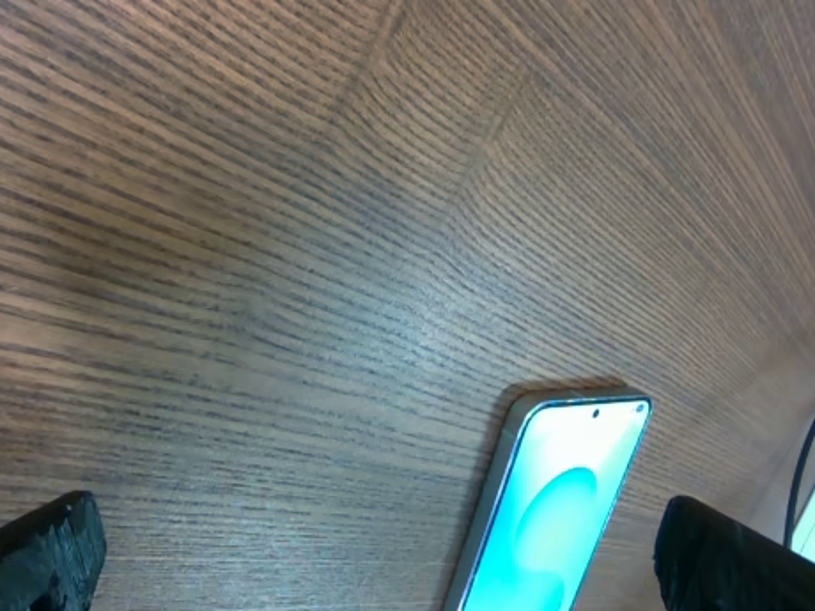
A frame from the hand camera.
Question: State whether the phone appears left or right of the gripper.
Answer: right

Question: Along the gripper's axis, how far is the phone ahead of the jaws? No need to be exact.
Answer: 78 millimetres

